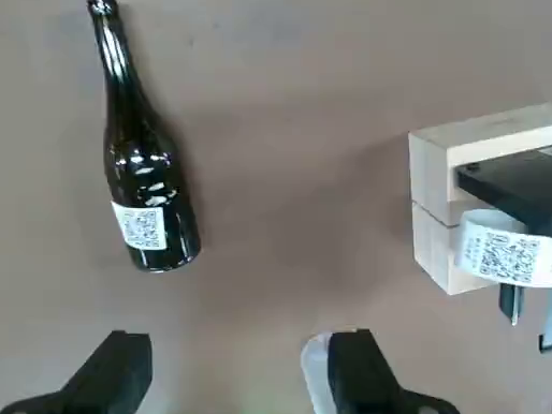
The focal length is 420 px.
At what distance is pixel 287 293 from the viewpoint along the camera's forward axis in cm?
60.9

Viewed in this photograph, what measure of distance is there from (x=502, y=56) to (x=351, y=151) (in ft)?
0.738

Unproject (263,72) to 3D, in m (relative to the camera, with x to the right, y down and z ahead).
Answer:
(-0.015, -0.160, 0.492)

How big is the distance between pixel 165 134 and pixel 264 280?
0.256 metres

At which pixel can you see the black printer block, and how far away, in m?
[482, 188], 0.425 m

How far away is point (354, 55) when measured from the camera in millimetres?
502

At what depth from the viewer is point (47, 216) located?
51.1cm

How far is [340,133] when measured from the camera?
1.757 ft

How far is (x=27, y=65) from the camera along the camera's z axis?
44.8cm

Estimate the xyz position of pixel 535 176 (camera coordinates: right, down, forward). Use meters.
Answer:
(0.254, -0.030, 0.409)

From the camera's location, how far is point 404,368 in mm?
699

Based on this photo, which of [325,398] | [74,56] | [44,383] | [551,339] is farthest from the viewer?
[44,383]

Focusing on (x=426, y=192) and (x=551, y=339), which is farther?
(x=426, y=192)

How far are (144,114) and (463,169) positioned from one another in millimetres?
350

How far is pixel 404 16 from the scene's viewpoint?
495 millimetres

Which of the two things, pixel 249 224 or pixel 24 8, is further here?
pixel 249 224

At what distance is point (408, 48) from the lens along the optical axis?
0.510 meters

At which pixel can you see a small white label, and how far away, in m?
(142, 226), 0.450 m

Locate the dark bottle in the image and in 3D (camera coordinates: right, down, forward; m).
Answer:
[141, 150], at (-0.142, -0.059, 0.434)

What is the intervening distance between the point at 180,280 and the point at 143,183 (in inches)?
7.31

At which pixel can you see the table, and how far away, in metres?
(299, 108), 0.515 metres
